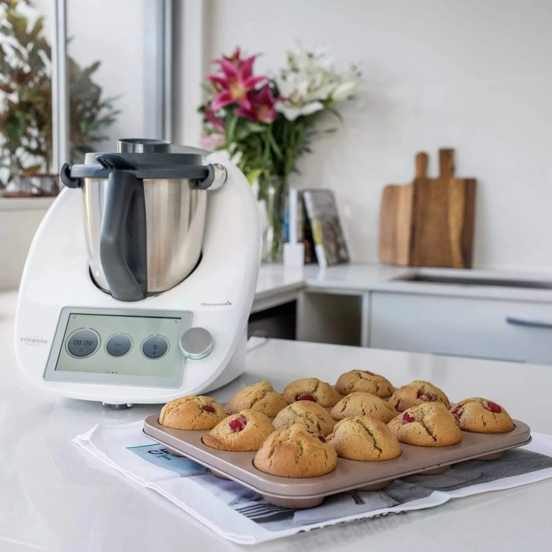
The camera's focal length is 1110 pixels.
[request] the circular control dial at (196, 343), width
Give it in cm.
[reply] 4.5 cm
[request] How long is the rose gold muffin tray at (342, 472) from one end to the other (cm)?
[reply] 43.0 cm
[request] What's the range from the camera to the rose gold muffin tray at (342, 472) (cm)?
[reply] 123.8 cm
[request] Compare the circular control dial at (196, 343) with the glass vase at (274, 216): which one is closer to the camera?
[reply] the circular control dial
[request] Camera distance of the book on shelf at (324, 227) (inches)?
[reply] 113.0 in
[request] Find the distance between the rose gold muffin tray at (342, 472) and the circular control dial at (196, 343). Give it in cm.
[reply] 33.6 cm
